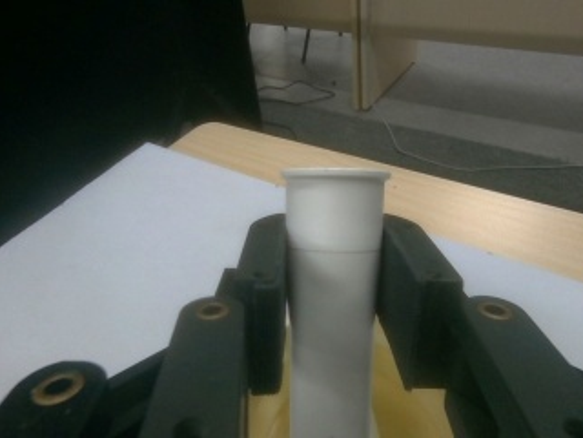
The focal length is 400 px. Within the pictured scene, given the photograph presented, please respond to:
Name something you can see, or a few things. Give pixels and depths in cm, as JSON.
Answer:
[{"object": "white tube", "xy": [334, 219], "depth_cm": 7.6}]

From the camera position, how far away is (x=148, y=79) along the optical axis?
107.8 centimetres

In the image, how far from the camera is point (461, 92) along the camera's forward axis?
1832mm

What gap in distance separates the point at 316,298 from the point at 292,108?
1923mm

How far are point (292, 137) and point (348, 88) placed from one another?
18.88 inches

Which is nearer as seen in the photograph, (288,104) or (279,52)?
(288,104)

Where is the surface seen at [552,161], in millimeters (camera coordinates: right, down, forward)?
(946, -208, 1412)

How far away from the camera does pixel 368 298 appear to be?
3.40 inches

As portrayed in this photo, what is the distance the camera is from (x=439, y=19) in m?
1.377

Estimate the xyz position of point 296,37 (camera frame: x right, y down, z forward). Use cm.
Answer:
(3.0, -118.7, 258.6)

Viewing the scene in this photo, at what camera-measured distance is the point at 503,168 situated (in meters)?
1.421

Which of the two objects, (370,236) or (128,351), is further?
(128,351)

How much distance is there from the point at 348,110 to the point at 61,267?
1.663m

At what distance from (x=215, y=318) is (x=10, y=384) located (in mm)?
295

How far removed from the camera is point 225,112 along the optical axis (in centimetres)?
140.5

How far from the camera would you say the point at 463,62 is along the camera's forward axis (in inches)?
80.07

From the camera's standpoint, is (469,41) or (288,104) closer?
(469,41)

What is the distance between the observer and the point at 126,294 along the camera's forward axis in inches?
12.61
